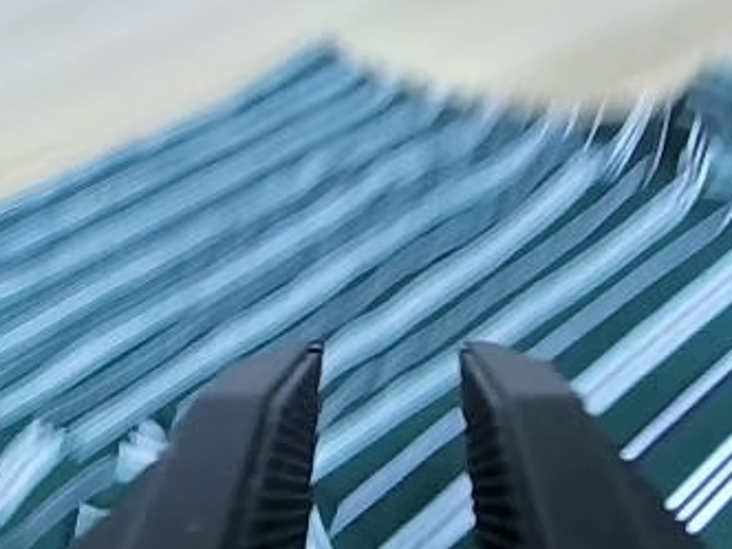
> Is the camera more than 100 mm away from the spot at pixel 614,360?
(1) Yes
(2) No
(1)
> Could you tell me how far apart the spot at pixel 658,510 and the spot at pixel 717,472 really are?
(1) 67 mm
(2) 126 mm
(2)
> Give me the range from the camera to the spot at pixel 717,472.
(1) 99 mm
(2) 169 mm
(2)
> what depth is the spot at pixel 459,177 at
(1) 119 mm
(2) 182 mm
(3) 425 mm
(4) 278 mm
(4)
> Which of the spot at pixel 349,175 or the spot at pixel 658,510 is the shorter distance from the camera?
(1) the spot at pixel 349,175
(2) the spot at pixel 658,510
(2)
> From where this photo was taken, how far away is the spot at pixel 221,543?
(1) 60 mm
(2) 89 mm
(1)
